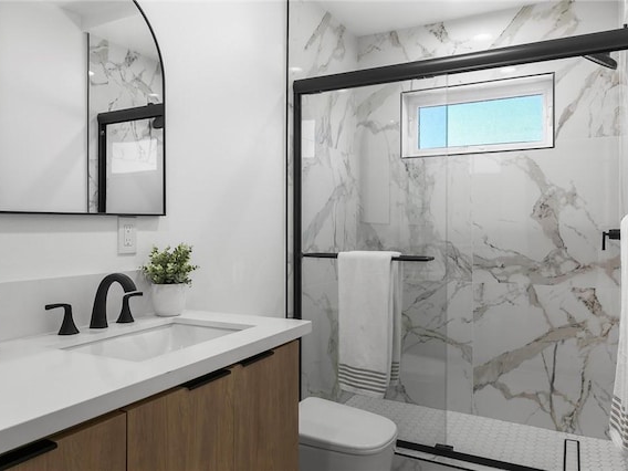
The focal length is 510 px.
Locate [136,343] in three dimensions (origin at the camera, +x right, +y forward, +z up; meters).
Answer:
(-0.51, 1.44, -0.31)

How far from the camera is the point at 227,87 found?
2134mm

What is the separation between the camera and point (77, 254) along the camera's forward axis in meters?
1.46

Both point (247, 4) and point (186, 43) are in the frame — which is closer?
point (186, 43)

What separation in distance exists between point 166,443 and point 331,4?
8.42 feet

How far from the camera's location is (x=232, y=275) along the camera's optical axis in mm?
2151

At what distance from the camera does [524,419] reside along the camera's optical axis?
98.6 inches

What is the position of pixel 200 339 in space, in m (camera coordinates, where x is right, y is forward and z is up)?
(-0.35, 1.57, -0.32)

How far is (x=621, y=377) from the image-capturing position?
4.89ft

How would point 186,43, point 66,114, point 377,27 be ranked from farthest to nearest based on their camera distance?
point 377,27
point 186,43
point 66,114

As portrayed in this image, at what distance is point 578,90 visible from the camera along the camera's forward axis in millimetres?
2129

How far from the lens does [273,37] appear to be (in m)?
2.52

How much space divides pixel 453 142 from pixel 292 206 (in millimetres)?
855

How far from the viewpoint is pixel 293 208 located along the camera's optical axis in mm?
2613

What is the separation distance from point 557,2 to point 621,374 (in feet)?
6.89

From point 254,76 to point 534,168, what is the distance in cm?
135

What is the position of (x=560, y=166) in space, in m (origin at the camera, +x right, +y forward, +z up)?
(1.08, 2.26, 0.30)

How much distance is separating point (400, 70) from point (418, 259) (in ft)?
2.80

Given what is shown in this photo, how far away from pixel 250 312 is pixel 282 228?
49 cm

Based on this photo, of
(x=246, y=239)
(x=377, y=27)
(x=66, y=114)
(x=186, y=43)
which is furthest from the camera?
(x=377, y=27)

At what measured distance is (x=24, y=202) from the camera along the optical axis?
1.30 metres

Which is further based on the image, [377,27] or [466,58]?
[377,27]

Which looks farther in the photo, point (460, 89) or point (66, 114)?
point (460, 89)
